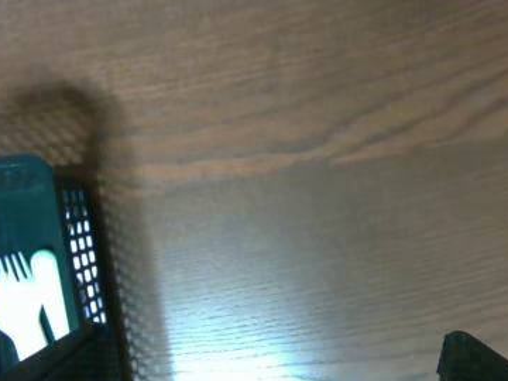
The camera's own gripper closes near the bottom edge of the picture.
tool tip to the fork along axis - 233 millimetres.
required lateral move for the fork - Left.
